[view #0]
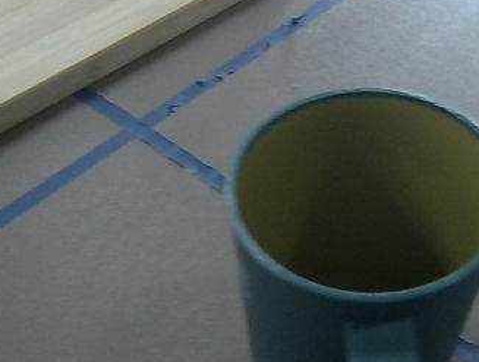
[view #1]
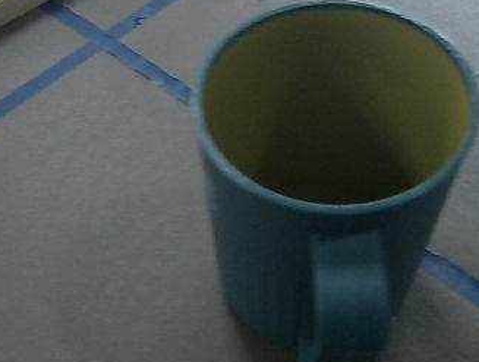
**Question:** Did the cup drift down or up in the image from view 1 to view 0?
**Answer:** Down

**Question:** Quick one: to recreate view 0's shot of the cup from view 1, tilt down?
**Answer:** No

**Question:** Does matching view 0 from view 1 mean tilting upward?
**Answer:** Yes

